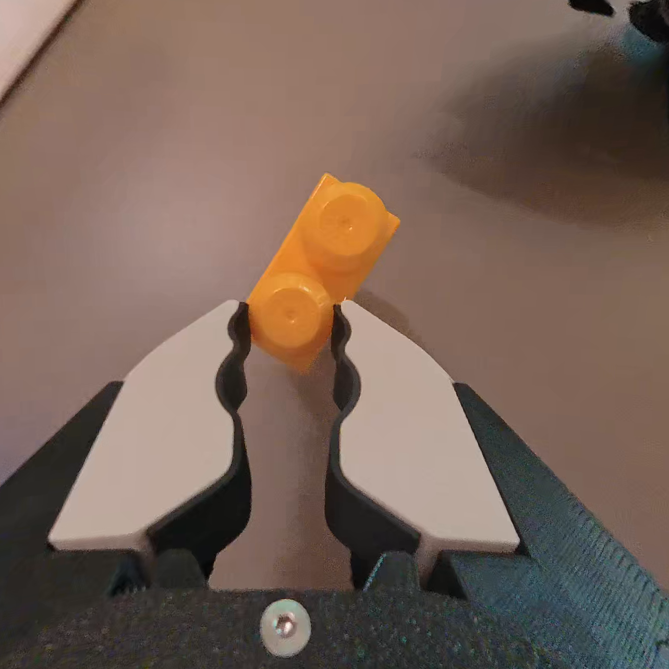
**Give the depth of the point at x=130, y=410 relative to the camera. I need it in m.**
0.080

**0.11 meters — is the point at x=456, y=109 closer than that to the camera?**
nope

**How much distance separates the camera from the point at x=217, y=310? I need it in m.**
0.116

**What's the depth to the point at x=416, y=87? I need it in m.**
0.253

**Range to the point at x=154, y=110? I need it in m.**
0.238

